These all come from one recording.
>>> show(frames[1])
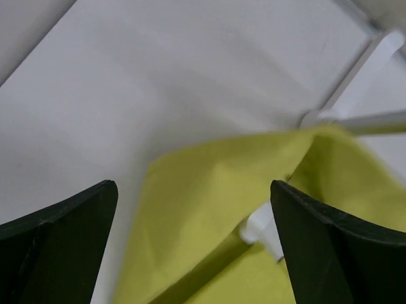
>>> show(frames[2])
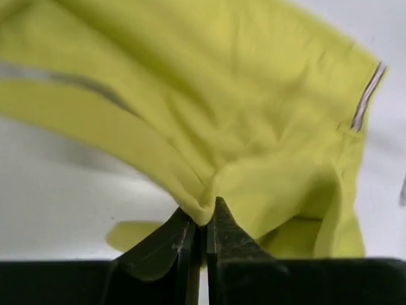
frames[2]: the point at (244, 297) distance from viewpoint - 31 mm
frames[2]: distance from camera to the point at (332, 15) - 538 mm
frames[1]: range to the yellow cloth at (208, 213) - 239 mm
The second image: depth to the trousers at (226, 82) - 443 mm
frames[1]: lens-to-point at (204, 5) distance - 364 mm
